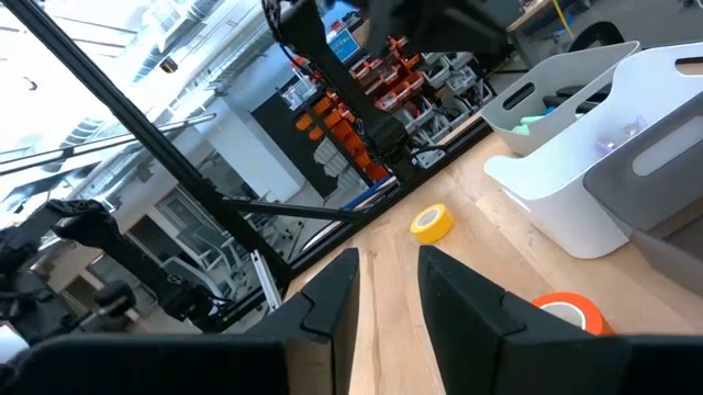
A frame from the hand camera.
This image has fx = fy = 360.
Give your best guess for how wide the yellow roll seen at 433,223 is. Answer: 61 mm
From the orange tape seen at 567,305, how far is the yellow roll seen at 433,223? Answer: 252 mm
Give the depth of the orange tape seen at 567,305 relative to the camera. Answer: 255 mm
